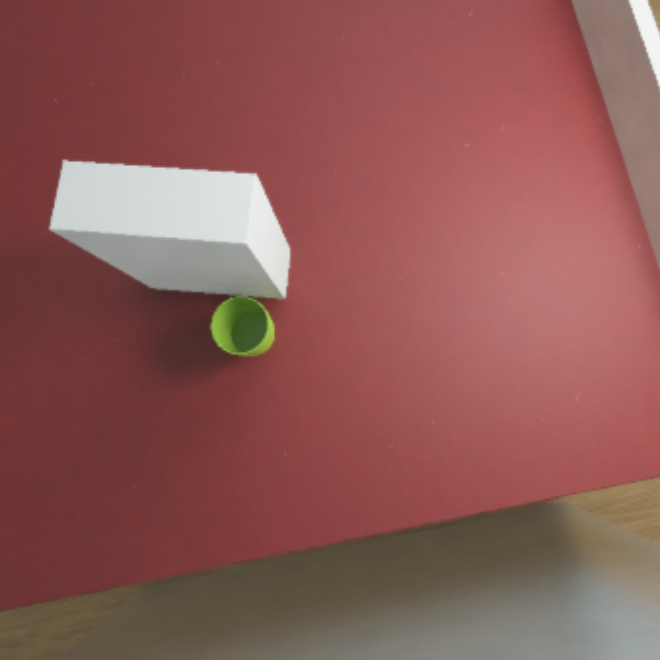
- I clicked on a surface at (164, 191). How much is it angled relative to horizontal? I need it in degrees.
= 0
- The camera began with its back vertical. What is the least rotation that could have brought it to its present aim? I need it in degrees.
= 81
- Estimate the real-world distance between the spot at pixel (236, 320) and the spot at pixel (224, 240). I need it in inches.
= 9.7
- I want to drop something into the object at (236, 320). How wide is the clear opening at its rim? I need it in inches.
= 2.5
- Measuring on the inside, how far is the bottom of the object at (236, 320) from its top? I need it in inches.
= 2.9
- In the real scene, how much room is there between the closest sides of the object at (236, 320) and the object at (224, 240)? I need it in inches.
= 0.6
